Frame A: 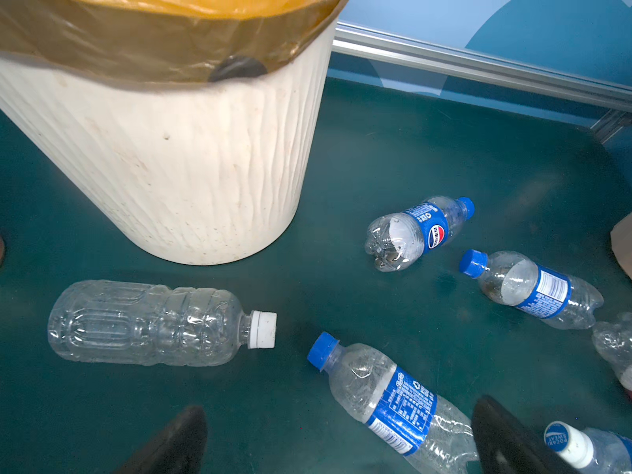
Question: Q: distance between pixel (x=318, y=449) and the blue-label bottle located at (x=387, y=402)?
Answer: 78 millimetres

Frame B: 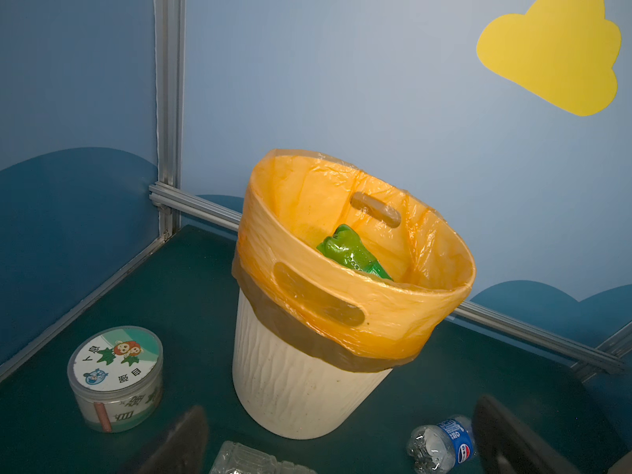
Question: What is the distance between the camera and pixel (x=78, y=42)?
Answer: 355 millimetres

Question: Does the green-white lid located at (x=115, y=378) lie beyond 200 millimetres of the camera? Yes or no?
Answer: yes

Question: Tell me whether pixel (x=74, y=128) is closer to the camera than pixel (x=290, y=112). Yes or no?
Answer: yes

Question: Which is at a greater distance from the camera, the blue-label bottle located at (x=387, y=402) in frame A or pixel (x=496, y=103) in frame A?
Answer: pixel (x=496, y=103) in frame A

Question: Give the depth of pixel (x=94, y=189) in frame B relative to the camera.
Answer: 435 millimetres

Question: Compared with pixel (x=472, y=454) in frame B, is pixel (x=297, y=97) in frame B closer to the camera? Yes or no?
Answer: no

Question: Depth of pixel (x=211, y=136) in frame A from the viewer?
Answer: 161 millimetres

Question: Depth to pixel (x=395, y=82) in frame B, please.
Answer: 458 millimetres

